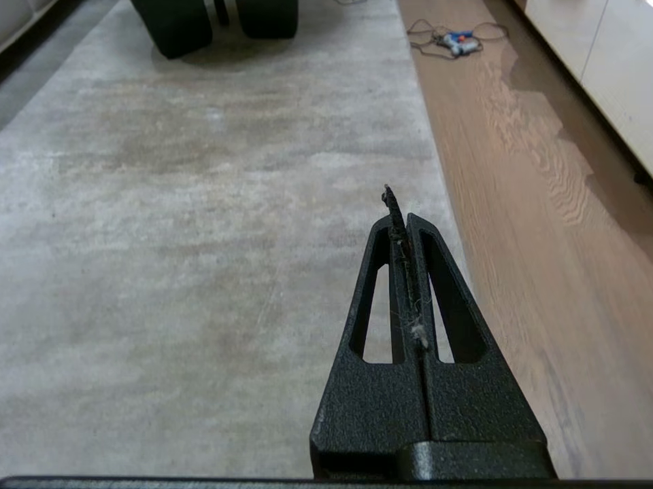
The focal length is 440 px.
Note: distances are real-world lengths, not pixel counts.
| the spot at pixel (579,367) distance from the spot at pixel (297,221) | 0.717 m |
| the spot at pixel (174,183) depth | 1.297 m |
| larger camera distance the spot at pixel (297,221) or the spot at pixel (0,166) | the spot at pixel (0,166) |
